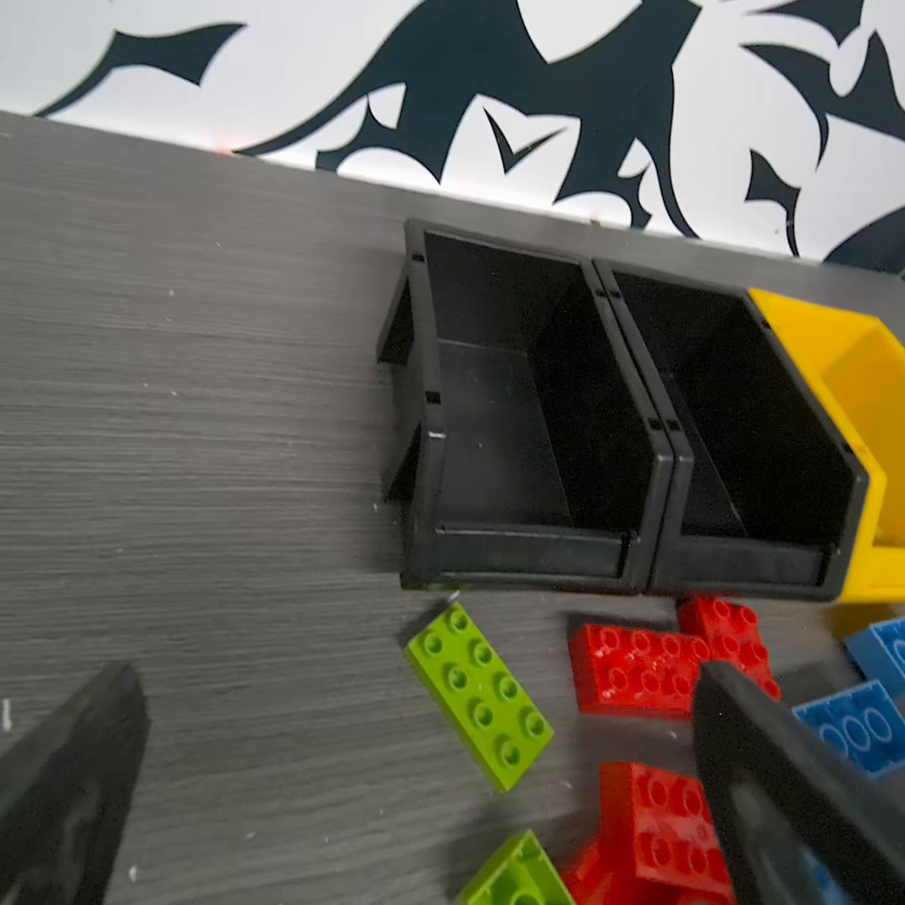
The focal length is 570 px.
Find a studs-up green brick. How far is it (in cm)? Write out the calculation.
Pixel: (484, 702)
Endpoints: (449, 720), (511, 675)
Size in the image = √((511 - 449)² + (720 - 675)²) = 77 px
Actual size ≈ 3.1 cm
Distance = focal length × actual size / size in the image = 570 × 3.1 / 77 = 22.9 cm
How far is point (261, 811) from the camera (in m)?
0.203
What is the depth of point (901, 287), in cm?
71.1
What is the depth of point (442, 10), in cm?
45.6
